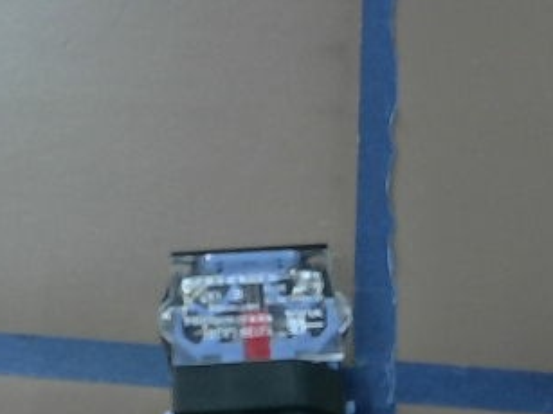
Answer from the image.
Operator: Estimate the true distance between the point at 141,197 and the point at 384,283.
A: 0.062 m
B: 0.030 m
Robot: A: 0.062 m
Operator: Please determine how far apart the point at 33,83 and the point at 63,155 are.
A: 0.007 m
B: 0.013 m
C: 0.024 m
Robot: C: 0.024 m
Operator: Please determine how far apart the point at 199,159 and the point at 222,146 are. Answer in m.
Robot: 0.007 m
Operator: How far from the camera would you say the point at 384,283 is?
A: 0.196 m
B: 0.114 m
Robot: A: 0.196 m
